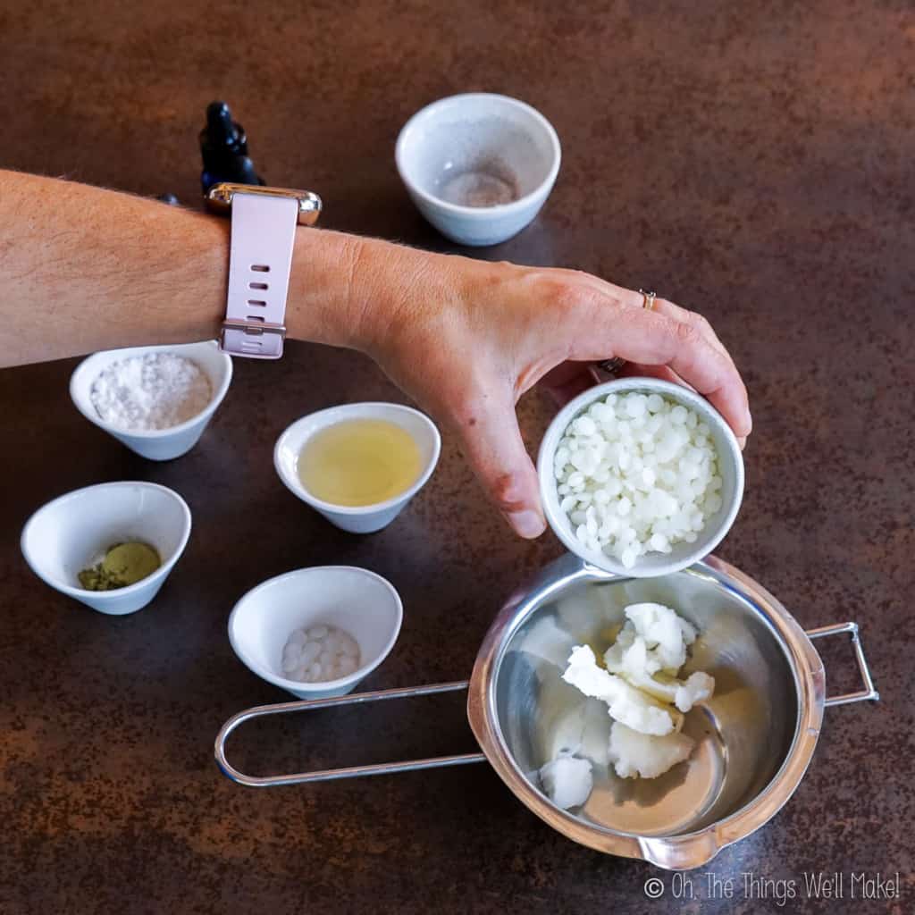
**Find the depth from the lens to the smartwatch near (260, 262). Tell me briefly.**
Approximately 650 mm.

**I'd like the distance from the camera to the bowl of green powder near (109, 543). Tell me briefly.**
It's 714 mm away.

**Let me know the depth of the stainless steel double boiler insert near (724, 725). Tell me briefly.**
About 685 mm from the camera.

